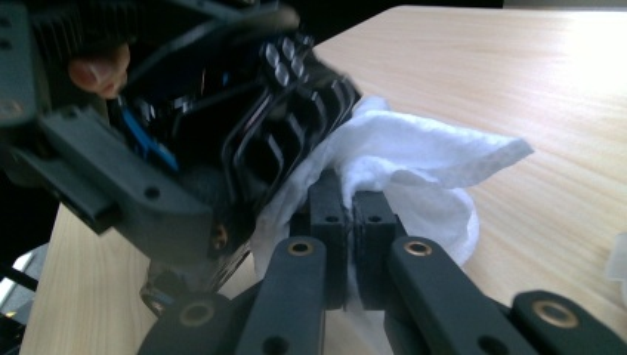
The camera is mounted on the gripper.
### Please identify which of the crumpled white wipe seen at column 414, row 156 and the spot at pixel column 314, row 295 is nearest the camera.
the spot at pixel column 314, row 295

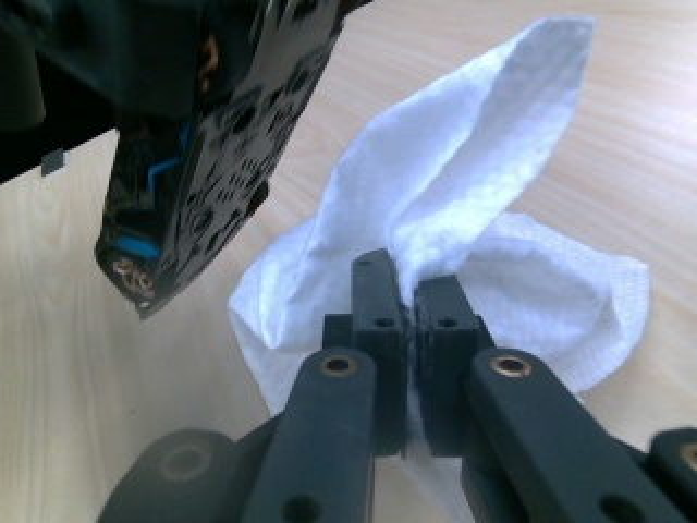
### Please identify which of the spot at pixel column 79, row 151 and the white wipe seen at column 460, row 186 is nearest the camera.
the white wipe seen at column 460, row 186

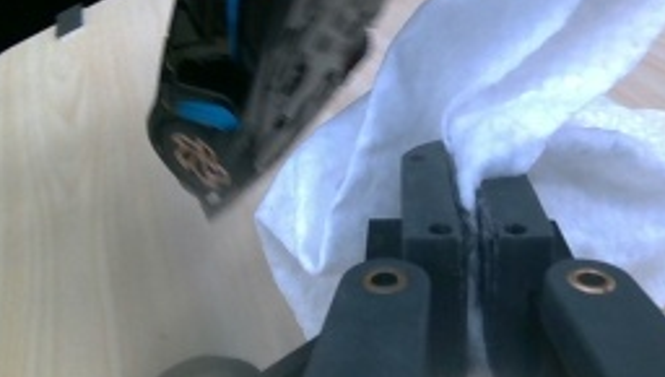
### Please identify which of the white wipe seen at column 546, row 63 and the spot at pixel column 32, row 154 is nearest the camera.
the white wipe seen at column 546, row 63

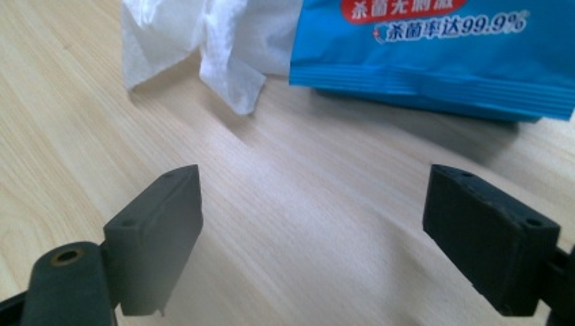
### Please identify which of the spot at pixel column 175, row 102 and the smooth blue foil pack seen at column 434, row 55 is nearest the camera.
the smooth blue foil pack seen at column 434, row 55

